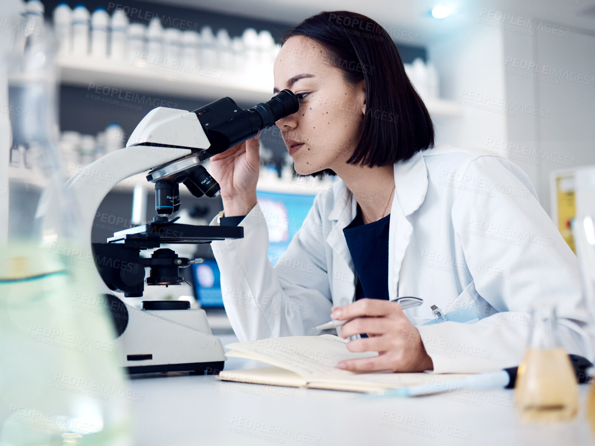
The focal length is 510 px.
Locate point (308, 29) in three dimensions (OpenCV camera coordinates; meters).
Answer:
(0.03, -0.52, 1.38)

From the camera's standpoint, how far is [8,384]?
0.94ft

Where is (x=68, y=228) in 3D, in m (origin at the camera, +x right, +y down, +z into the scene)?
(-0.15, 0.00, 0.33)

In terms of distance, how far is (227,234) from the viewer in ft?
2.95

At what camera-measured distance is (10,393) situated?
285mm

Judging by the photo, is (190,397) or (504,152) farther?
(504,152)

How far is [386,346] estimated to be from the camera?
29.3 inches

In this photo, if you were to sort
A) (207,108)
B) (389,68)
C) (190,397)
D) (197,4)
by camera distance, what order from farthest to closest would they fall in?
1. (197,4)
2. (389,68)
3. (207,108)
4. (190,397)

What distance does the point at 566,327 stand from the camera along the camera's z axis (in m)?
0.82

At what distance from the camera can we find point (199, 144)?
86cm

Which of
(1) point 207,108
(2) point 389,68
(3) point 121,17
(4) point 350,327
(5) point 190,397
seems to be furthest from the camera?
(3) point 121,17

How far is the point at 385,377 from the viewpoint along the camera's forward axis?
68 centimetres

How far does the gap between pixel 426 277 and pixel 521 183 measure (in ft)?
0.97

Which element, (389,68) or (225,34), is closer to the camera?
(389,68)

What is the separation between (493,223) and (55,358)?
89 centimetres

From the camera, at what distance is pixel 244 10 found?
3135 millimetres

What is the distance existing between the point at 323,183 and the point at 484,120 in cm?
110

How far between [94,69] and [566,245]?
2.27m

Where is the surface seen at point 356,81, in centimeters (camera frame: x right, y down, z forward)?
(15, -37, 135)

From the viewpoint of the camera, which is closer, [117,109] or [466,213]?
[466,213]

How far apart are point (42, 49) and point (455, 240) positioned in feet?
3.11

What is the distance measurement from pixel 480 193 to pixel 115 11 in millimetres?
2482

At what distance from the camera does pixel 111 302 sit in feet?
2.28
